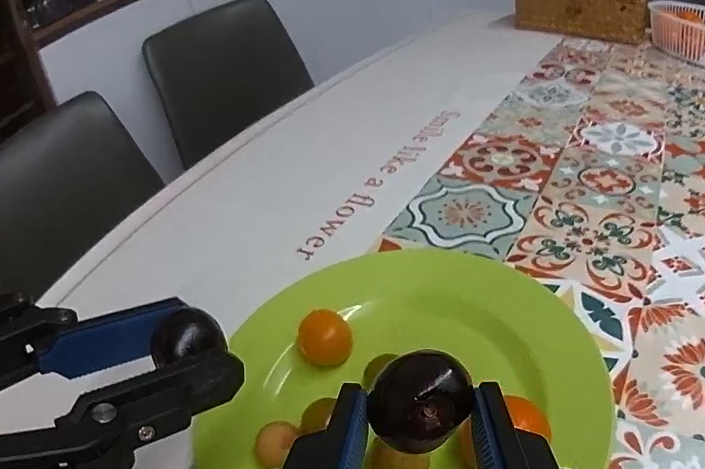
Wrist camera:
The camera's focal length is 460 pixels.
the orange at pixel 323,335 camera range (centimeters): 24.7
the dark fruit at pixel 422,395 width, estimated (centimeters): 2.9
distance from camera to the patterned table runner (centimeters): 37.9
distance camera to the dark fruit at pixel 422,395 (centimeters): 11.3
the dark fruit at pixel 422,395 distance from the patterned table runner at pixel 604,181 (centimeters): 33.2
